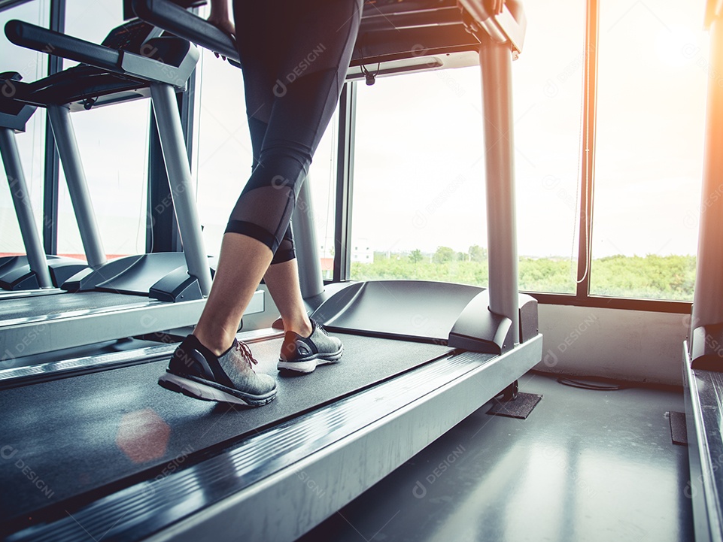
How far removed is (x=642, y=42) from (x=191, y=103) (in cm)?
274

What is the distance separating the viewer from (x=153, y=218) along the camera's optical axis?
357 cm

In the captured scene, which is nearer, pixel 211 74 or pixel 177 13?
pixel 177 13

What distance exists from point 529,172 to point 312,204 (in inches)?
41.1

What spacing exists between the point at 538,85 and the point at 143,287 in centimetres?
228

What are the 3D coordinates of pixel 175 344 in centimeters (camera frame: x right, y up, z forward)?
(-69, -27, 188)

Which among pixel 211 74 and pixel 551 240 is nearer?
pixel 551 240

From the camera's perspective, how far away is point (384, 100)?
9.76 ft

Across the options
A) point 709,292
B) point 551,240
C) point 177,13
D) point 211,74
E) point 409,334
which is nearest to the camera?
point 177,13

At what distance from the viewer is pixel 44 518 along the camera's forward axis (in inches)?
23.7

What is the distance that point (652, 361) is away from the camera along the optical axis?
210 cm

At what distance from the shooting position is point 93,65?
2153 mm

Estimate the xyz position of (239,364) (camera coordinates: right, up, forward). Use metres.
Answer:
(-0.23, -0.18, 0.96)

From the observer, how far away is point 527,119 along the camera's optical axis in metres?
2.40

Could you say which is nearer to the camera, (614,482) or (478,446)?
(614,482)

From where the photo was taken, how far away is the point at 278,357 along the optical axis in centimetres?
153

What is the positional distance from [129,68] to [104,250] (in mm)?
1340

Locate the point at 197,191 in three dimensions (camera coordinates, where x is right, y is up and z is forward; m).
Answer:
(-1.13, 0.55, 3.50)

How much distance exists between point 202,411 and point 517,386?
145 cm

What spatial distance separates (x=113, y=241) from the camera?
3681 mm

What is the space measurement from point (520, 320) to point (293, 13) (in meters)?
1.31

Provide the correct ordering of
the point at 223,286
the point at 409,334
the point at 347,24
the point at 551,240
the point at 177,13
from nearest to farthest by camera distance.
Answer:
the point at 223,286 → the point at 347,24 → the point at 177,13 → the point at 409,334 → the point at 551,240

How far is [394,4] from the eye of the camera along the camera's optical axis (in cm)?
157
